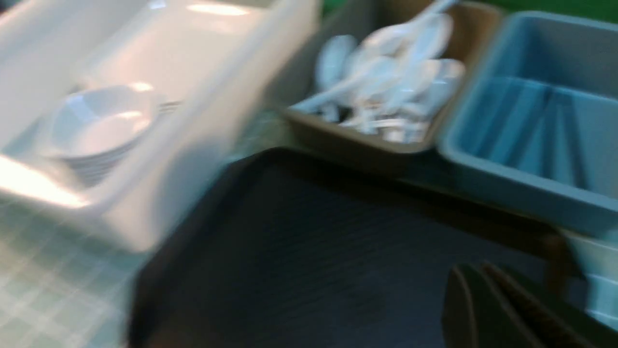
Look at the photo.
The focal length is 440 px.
am i right that pixel (47, 191) is further from camera than pixel (177, 220)
Answer yes or no.
no
What's the depth of pixel (206, 256) in this frame?
about 50.9 centimetres
please estimate depth for pixel (169, 34)
about 72.0 centimetres
Depth to pixel (520, 174), please.
about 43.9 centimetres
